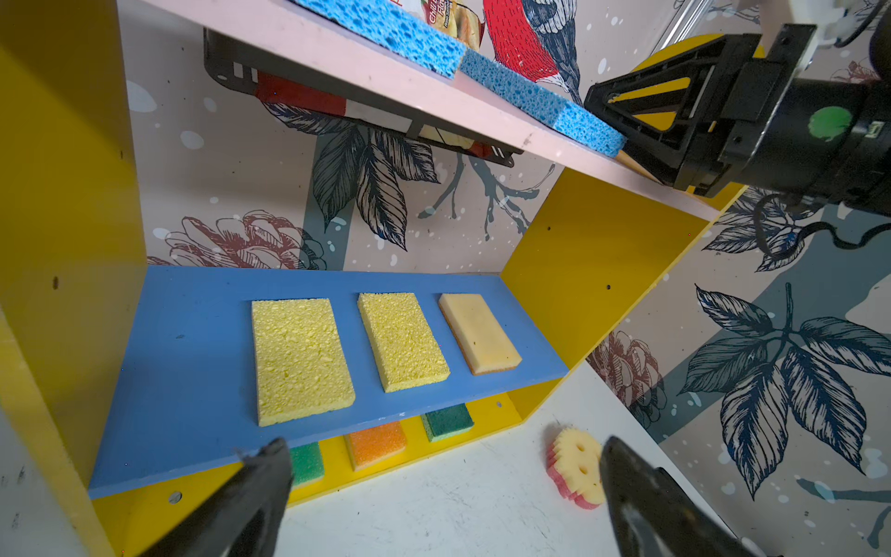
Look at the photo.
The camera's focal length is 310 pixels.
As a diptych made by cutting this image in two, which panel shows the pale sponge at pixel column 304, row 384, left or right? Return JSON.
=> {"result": "left"}
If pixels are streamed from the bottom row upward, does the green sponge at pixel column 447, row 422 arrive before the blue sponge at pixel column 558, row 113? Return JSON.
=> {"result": "yes"}
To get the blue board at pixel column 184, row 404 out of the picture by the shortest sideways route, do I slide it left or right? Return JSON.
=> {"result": "left"}
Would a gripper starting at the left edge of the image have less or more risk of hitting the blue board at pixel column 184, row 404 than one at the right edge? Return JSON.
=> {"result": "more"}
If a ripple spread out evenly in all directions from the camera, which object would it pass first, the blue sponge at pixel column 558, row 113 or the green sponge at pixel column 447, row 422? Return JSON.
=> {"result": "the blue sponge"}
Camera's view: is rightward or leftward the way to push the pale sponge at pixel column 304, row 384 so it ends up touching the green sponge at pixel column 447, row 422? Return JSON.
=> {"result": "rightward"}
